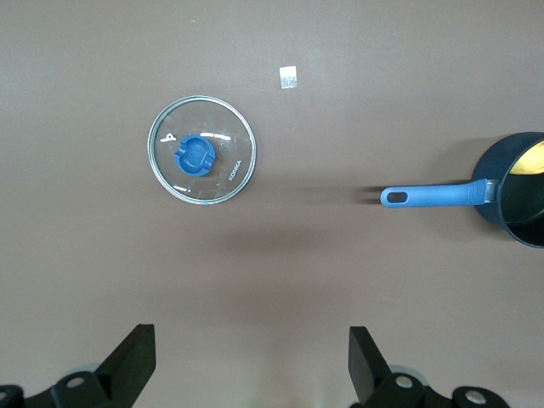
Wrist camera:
Operator: Is the distance from the camera to the spot at pixel (446, 179) smaller than the distance from the camera to the spot at pixel (187, 387)? Answer yes or no.
Robot: Yes.
Operator: Is the distance from the camera to the spot at pixel (96, 131) smaller than the distance from the camera to the spot at pixel (245, 334)? Answer yes or no.
Robot: Yes.
Operator: Find the depth of the spot at pixel (59, 225).
Robot: ~0.566 m.
Operator: what depth is the spot at pixel (120, 167) at
Robot: ~0.537 m.
